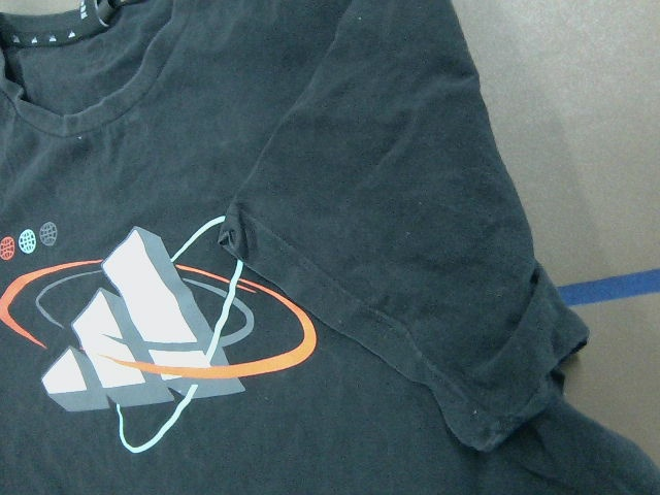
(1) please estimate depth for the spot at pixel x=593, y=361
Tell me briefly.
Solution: 21.2 cm.
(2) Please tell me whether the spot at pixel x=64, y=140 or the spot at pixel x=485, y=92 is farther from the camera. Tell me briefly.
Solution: Looks like the spot at pixel x=64, y=140.
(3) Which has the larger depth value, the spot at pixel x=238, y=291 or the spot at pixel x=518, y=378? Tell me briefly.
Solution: the spot at pixel x=238, y=291
